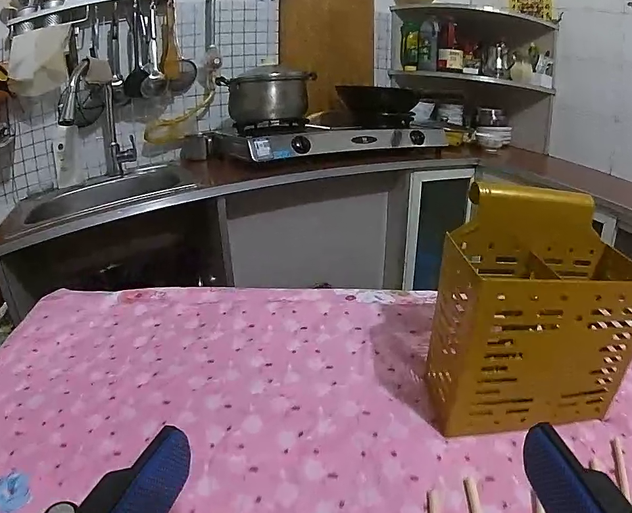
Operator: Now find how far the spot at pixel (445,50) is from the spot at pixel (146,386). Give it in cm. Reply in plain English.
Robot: The segment joining the spot at pixel (146,386) and the spot at pixel (445,50) has a length of 172.7 centimetres.
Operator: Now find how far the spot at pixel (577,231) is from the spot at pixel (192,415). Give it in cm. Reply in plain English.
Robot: The segment joining the spot at pixel (192,415) and the spot at pixel (577,231) has a length of 33.5 centimetres.
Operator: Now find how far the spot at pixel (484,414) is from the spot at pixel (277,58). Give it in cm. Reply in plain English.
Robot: The segment joining the spot at pixel (277,58) and the spot at pixel (484,414) has a length of 152.3 centimetres.
